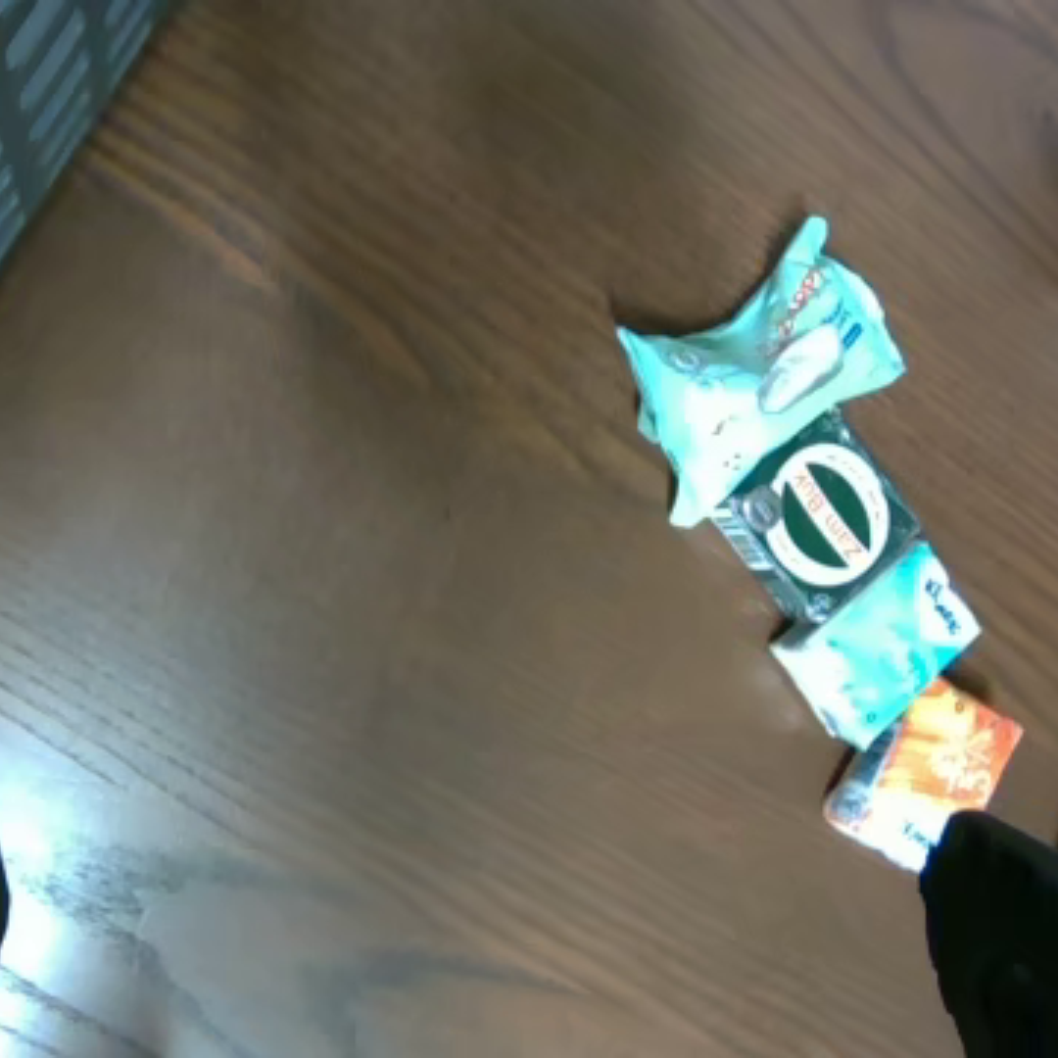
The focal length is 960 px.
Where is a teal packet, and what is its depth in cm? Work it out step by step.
Pixel: (739, 383)
Edges: (644, 434), (876, 300)
Size in the image = √((876 − 644)² + (434 − 300)²) = 268 px
Real size ≈ 10.5 cm
Distance = focal length × real size ÷ size in the image = 960 × 10.5 ÷ 268 = 37.6 cm
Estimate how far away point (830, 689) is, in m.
0.383
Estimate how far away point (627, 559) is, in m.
0.381
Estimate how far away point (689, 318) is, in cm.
38.8
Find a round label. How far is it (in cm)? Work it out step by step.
Pixel: (833, 530)
Edges: (828, 445), (828, 586)
Size in the image = 586 − 445 = 141 px
Real size ≈ 5.6 cm
Distance = focal length × real size ÷ size in the image = 960 × 5.6 ÷ 141 = 38.1 cm
